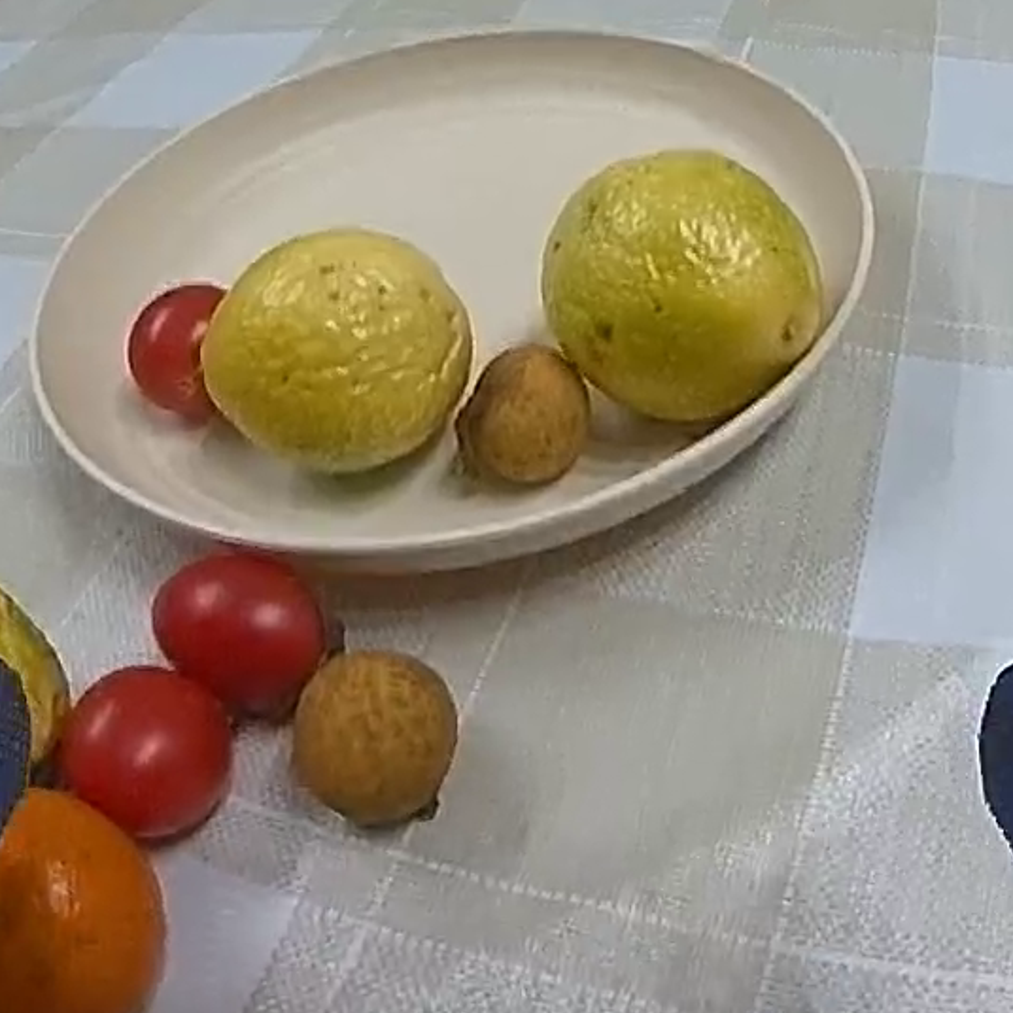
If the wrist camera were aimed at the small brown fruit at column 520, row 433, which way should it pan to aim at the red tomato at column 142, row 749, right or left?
Left
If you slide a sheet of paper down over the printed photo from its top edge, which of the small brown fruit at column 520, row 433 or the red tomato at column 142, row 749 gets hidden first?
The small brown fruit
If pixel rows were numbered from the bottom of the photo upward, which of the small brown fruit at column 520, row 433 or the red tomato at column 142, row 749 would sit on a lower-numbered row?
The red tomato
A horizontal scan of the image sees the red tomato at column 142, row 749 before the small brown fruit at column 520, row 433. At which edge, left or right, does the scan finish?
Right
